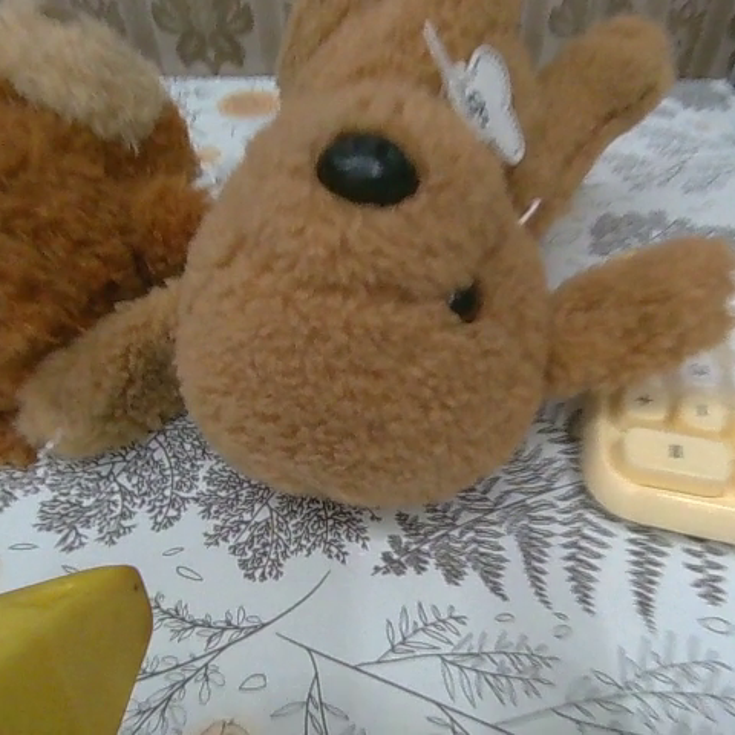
Operator: Where is the light brown plush bear near (374,291) relative to my fingertips, in my own frame, in m? Round it.
Robot: left: 0.02, up: 0.03, forward: 0.06
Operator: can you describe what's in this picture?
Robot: a light brown stuffed animal lies upside down on a white cloth with gray plant drawings, with a darker reddish-brown fuzzy toy on the left, part of a cream device with buttons on the right and something yellow in the lower left corner.
Operator: Give me the in-plane correction for aiming the gripper at the spot near (52,230). (Unit: m) Round it.
Robot: left: 0.11, up: 0.03
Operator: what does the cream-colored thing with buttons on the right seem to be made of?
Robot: hard plastic
Operator: Please estimate how far the spot near (52,230) lies ahead of the gripper tips along its pointing axis. (Unit: m) Round it.
Robot: 0.11
